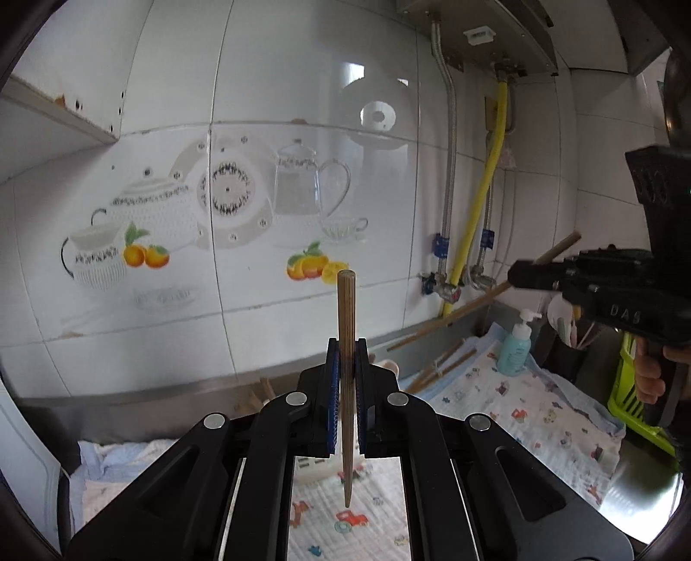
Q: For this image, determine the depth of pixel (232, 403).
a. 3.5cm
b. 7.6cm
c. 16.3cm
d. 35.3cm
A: d. 35.3cm
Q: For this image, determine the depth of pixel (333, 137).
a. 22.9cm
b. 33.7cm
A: b. 33.7cm
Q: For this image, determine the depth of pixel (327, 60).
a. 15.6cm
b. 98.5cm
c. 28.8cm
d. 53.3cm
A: c. 28.8cm
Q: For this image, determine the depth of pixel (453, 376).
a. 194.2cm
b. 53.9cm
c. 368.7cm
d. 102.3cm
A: b. 53.9cm
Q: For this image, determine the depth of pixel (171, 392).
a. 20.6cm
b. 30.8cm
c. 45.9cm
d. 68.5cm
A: b. 30.8cm
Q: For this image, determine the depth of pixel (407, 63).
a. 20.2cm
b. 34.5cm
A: b. 34.5cm
